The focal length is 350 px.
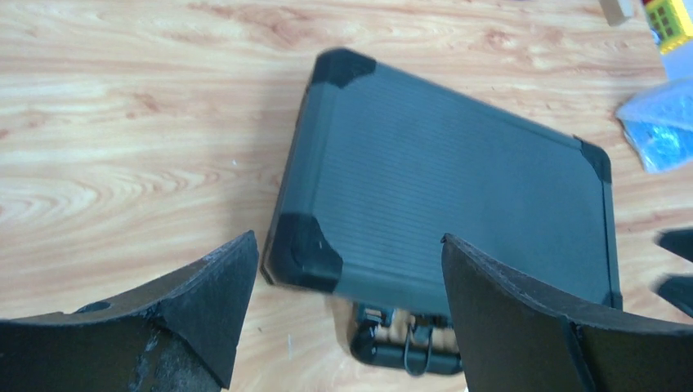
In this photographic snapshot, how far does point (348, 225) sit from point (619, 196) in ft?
1.519

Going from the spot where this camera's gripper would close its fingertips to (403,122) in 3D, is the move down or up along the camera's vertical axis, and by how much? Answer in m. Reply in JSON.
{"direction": "up", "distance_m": 0.084}

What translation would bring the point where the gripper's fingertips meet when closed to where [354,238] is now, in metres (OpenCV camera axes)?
(0.002, 0.012, 0.118)

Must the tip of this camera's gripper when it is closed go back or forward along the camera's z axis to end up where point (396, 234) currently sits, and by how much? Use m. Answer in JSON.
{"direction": "forward", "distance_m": 0.130}

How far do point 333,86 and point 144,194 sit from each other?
0.197 m

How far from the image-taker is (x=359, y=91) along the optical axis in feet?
0.982

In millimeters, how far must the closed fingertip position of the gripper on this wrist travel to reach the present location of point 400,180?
152

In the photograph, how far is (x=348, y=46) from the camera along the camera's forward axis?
1.384 ft

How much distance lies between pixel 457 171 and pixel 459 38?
0.264 metres

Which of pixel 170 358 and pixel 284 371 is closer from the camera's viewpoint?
pixel 170 358

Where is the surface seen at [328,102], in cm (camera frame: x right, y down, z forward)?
(-2.0, -7.9, 28.8)

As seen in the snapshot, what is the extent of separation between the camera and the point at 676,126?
19.38 inches

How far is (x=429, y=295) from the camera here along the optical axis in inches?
10.88

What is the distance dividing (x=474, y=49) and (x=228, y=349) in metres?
0.497

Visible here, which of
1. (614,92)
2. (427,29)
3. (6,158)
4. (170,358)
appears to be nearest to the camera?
(170,358)

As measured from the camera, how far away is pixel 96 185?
12.13 inches

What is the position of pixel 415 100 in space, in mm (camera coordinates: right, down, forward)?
(56, -89, 315)

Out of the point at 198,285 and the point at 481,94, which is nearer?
the point at 198,285

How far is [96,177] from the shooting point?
0.310 m

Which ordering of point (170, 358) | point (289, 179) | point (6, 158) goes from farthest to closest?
point (6, 158)
point (289, 179)
point (170, 358)

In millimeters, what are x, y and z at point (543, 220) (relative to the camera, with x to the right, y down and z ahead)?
(180, 20, 330)

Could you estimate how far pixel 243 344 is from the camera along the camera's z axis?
317 millimetres

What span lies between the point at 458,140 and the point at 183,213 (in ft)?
0.856

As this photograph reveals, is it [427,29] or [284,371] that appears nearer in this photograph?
[284,371]

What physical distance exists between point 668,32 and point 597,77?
0.815ft

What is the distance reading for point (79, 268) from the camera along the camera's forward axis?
29.1 centimetres

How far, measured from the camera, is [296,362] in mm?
328
